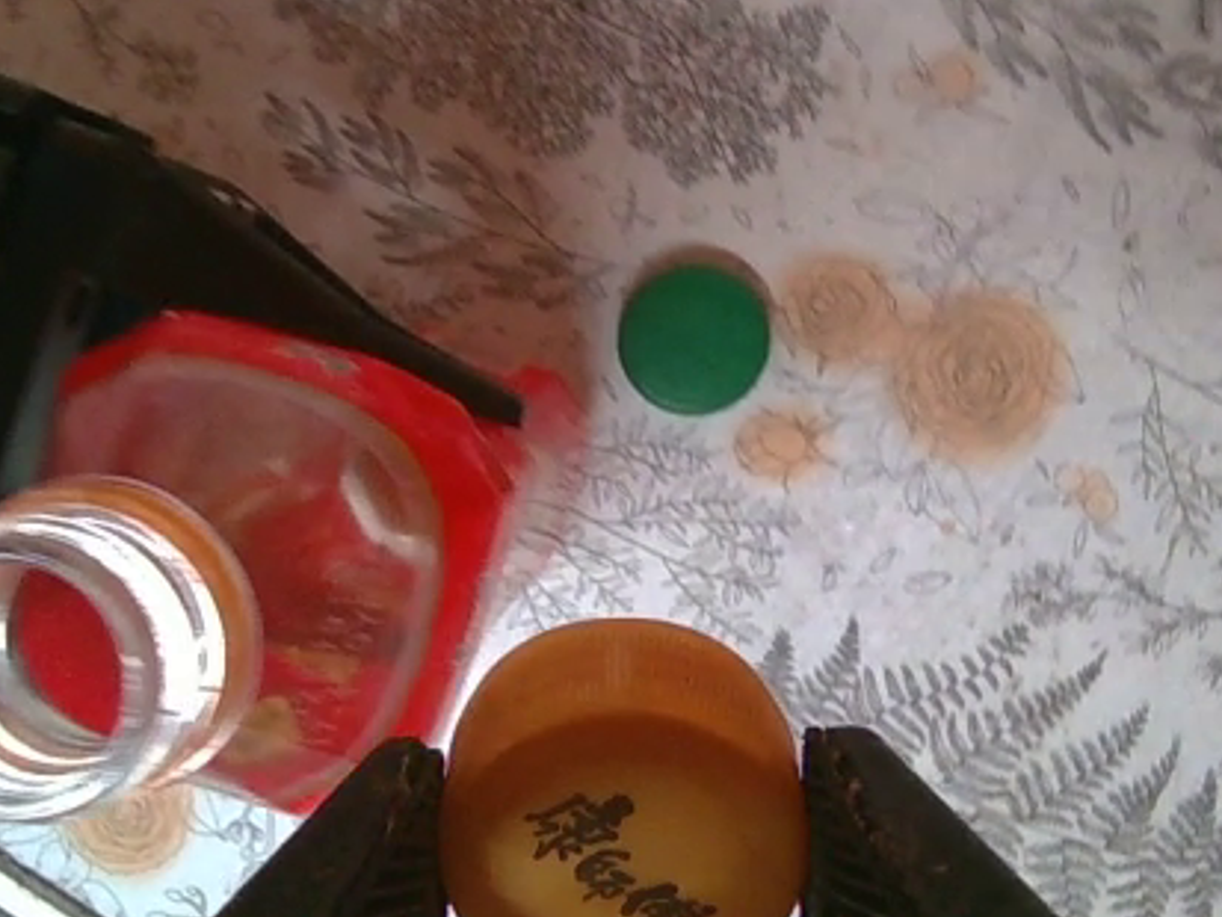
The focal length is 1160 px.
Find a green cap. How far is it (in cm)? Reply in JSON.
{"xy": [693, 332], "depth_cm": 30.2}
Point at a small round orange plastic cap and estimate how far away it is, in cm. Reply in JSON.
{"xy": [619, 809], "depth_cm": 8.7}
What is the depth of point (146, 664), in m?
0.097
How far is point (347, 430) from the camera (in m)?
0.137
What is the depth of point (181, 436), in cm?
13.3
